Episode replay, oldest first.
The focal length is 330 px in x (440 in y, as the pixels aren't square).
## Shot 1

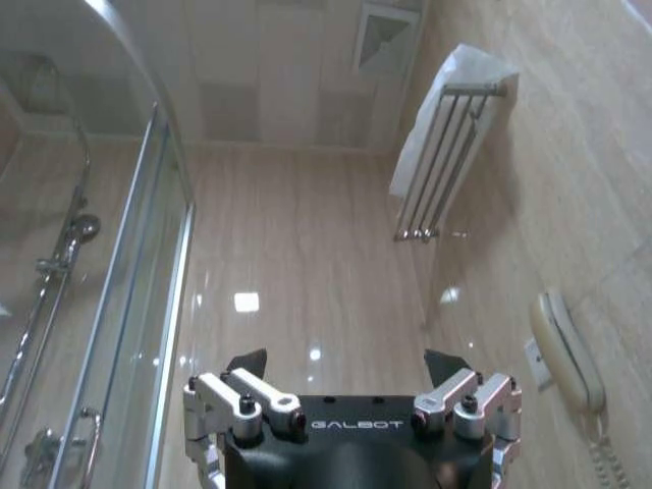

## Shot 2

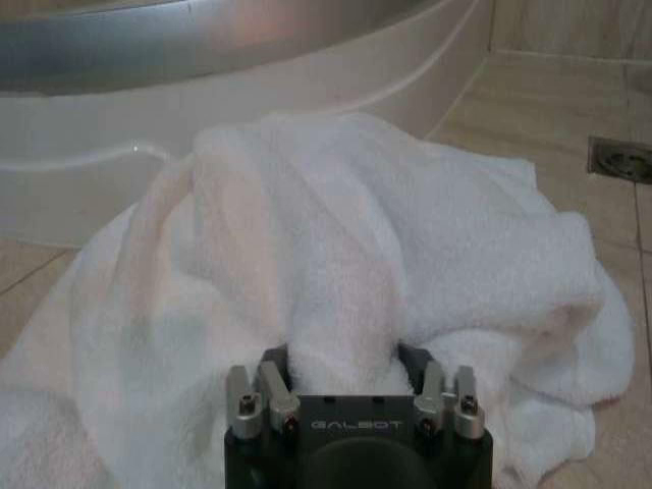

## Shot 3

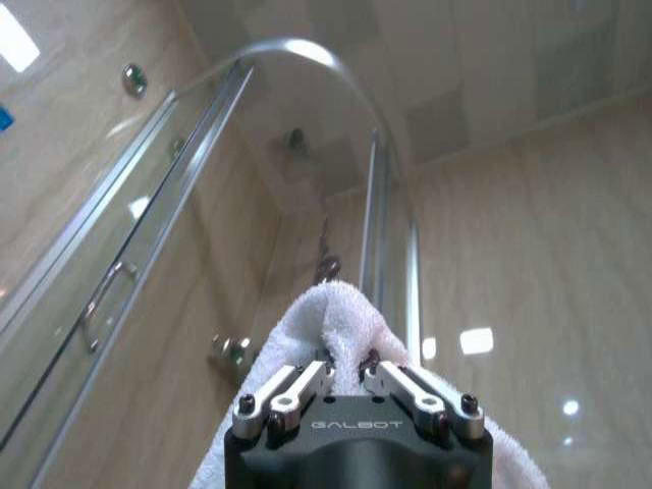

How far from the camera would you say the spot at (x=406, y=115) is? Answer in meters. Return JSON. {"answer_m": 1.34}
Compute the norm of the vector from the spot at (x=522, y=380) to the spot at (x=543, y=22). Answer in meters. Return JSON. {"answer_m": 0.90}
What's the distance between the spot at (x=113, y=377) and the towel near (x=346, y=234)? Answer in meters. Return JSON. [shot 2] {"answer_m": 0.16}
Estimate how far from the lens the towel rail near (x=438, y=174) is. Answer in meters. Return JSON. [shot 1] {"answer_m": 1.19}
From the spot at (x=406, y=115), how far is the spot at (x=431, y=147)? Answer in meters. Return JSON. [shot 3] {"answer_m": 0.16}
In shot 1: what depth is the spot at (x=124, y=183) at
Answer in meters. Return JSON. {"answer_m": 1.63}
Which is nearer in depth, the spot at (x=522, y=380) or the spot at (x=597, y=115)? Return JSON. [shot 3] {"answer": "spot at (x=522, y=380)"}
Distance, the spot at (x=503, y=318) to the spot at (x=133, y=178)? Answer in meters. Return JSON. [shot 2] {"answer_m": 0.39}
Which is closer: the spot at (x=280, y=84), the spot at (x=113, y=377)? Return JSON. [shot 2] {"answer": "spot at (x=113, y=377)"}
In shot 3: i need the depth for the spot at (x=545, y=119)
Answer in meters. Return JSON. {"answer_m": 1.27}
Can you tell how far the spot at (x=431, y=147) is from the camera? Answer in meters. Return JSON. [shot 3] {"answer_m": 1.40}
